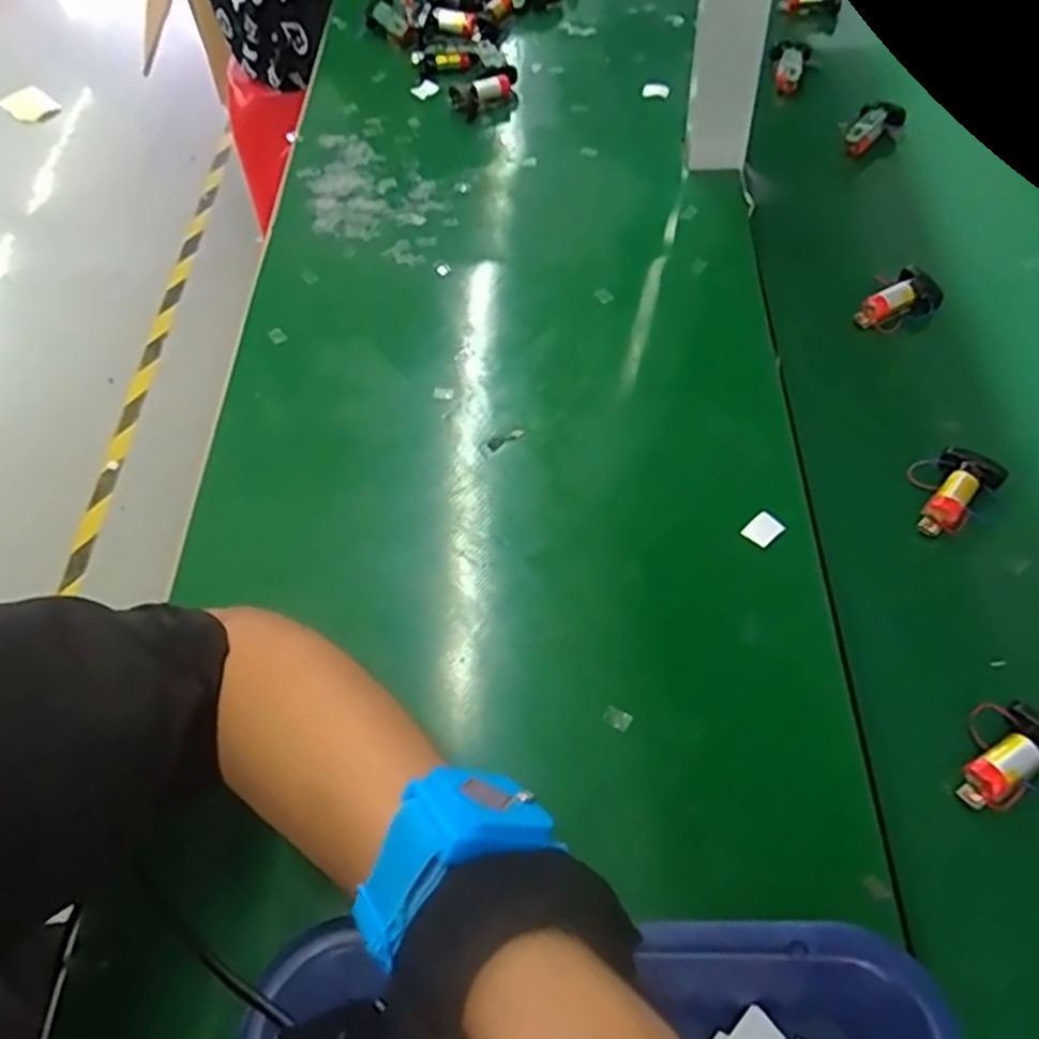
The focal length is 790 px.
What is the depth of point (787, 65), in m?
0.636
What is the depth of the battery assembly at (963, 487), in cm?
42.5
